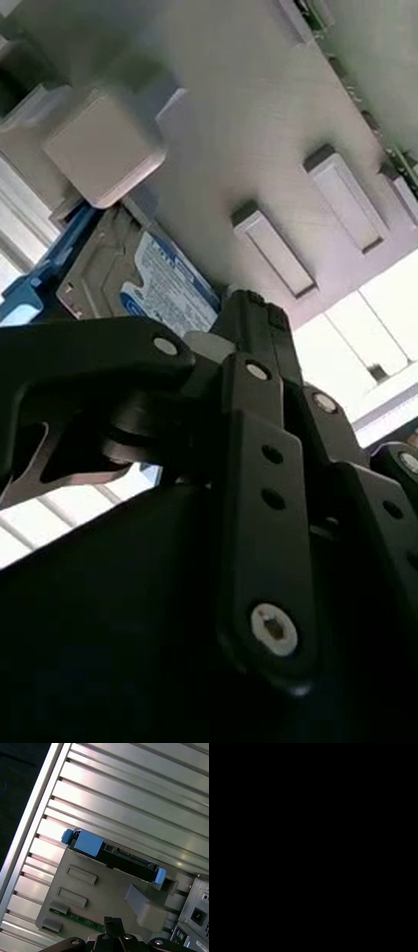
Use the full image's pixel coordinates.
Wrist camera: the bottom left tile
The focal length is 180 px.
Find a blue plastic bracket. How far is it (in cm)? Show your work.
Pixel: (88, 843)
Endpoints: (77, 837), (100, 848)
Size in pixels = √((100 − 77)² + (848 − 837)²) = 25 px
Physical size ≈ 2.6 cm
Distance from the camera = focal length × physical size / size in pixels = 180 × 2.6 / 25 = 18.7 cm
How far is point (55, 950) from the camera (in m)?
0.097
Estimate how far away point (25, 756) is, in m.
1.166
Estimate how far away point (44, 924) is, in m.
0.319
